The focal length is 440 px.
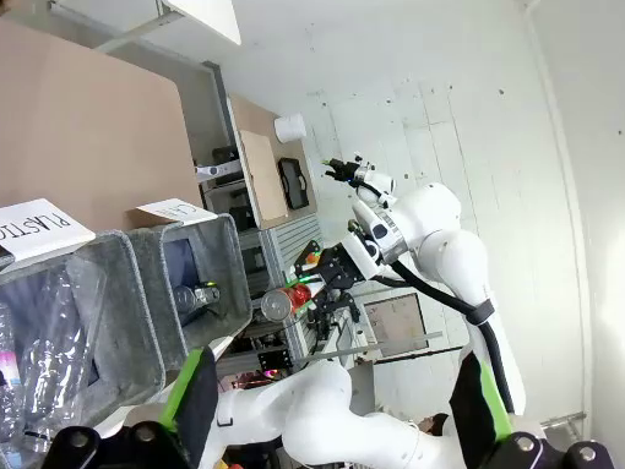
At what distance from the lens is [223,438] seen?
2.411 feet

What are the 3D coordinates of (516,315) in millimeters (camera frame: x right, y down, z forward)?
(1425, 544, 2825)

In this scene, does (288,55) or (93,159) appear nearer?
(93,159)

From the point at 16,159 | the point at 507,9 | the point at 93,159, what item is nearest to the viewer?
the point at 16,159

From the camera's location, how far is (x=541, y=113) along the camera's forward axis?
2561 mm

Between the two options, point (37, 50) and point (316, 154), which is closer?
point (37, 50)

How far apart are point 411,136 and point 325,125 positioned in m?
0.551

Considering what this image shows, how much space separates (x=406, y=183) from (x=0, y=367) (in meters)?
2.636

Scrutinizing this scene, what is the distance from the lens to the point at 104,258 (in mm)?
523

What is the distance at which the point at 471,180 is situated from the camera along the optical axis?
8.908 ft

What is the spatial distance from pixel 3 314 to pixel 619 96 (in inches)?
101.00

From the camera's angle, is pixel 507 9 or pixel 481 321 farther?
pixel 507 9

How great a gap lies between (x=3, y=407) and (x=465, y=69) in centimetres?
286.7

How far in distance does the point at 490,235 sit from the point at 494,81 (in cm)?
101.2

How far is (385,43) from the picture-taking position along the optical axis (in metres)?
2.639

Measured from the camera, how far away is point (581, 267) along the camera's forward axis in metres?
2.669

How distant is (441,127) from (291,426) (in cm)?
240.3

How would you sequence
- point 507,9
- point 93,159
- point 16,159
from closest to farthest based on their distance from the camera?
point 16,159 < point 93,159 < point 507,9

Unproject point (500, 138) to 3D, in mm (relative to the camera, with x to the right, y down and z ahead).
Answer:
(1204, -632, 2638)

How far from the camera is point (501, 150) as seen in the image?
264.8 cm

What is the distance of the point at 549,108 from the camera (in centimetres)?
254.4

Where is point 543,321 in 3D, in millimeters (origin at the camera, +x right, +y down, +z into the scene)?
(1638, 590, 2799)

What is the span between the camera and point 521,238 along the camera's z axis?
2723mm
